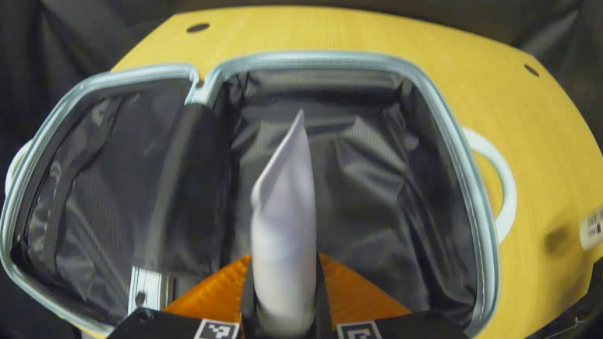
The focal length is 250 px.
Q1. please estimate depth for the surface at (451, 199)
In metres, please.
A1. 0.173 metres.

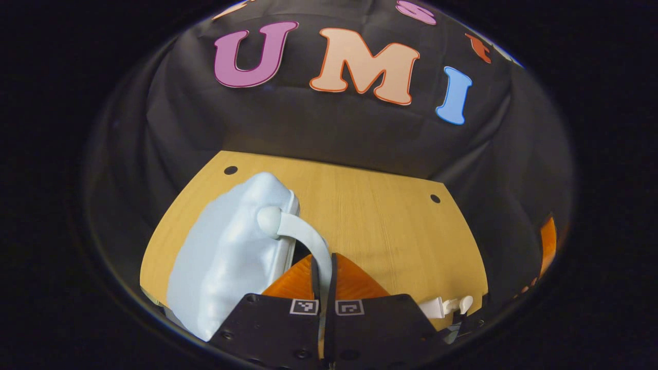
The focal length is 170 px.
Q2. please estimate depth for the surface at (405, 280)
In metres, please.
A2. 0.326 metres.

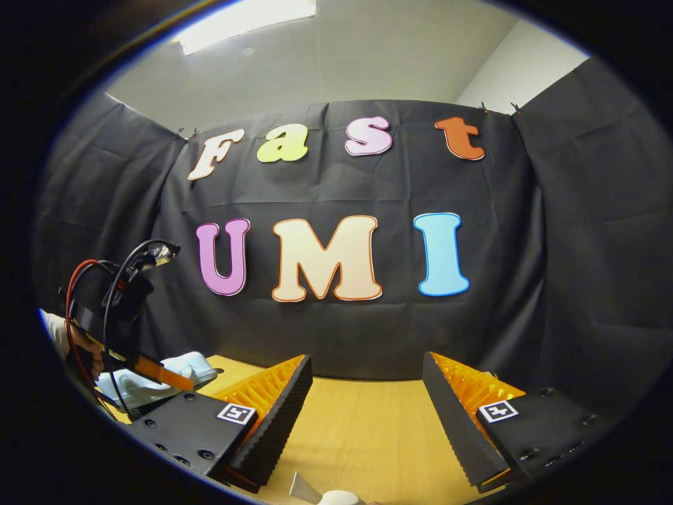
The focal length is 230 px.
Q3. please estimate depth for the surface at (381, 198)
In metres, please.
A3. 0.765 metres.

